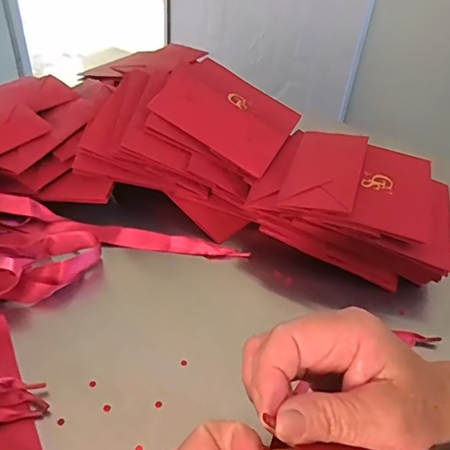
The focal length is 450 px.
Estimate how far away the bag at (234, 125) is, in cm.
50.7
